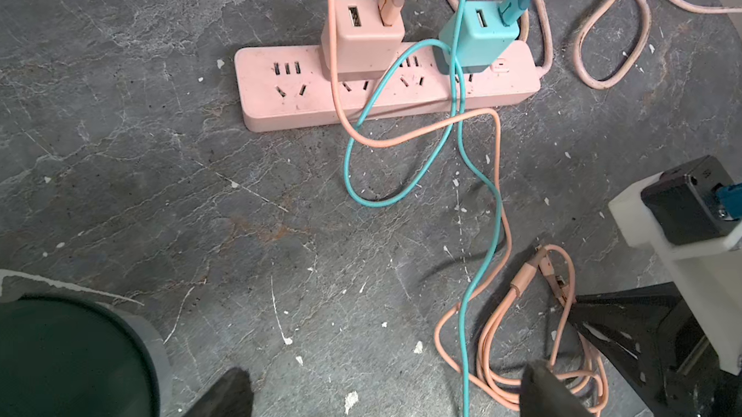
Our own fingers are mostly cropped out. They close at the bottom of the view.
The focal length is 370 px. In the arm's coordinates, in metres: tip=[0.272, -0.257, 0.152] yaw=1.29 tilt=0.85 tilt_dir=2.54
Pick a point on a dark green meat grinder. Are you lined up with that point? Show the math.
Dark green meat grinder: at (3, 379)
Spot straight below the gripper: (308, 347)
Offset right in the picture ≈ -0.094 m
Offset up in the picture ≈ 0.003 m
Picture right, in the arm's axes = (cos(yaw), sin(yaw)) = (cos(1.29), sin(1.29)) = (0.277, 0.961)
Picture up, in the arm's axes = (-sin(yaw), cos(yaw)) = (-0.961, 0.277)
Move = offset right × picture right + offset up × picture up = -0.094 × (0.277, 0.961) + 0.003 × (-0.961, 0.277) = (-0.029, -0.090) m
New position = tip + move = (0.272, -0.257) + (-0.029, -0.090) = (0.243, -0.347) m
Length of the move = √((-0.029)² + (-0.090)²) = 0.095 m
Lined up (within 0.02 m)? 0.095 ≥ 0.02, so no
